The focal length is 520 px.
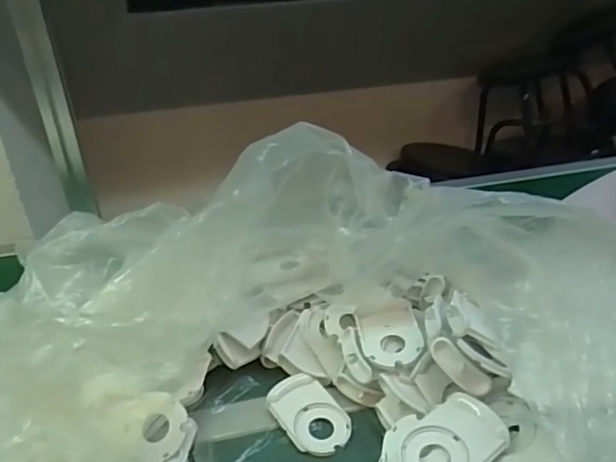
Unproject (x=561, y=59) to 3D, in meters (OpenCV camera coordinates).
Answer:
(0.830, -0.561, 1.691)

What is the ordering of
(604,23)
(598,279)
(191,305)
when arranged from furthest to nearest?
(604,23) > (191,305) > (598,279)

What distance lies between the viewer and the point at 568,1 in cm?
156.2

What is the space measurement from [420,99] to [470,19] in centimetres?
29.5

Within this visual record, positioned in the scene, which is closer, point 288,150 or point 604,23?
point 288,150

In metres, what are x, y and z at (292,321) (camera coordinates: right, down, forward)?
(-0.017, 0.098, 0.557)

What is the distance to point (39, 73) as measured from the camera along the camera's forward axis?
2.460 ft

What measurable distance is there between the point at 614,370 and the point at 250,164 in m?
0.342

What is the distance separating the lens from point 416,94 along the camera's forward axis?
5.887 ft

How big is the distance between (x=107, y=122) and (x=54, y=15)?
0.372 m

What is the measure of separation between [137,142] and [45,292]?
1.446m

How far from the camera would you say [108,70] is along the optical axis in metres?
1.674

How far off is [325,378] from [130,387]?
186mm

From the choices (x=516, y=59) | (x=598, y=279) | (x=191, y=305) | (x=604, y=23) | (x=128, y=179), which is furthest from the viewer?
(x=128, y=179)

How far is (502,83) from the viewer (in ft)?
5.864

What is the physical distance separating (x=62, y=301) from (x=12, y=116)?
870 millimetres

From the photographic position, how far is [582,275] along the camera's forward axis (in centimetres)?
41.4

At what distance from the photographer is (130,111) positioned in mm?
1786

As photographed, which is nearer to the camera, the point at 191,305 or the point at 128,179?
the point at 191,305

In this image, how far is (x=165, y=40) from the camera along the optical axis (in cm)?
168.6

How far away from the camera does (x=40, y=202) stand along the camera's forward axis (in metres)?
1.240

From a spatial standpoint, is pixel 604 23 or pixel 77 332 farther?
pixel 604 23

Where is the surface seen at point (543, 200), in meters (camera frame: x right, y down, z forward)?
(0.193, -0.025, 0.423)
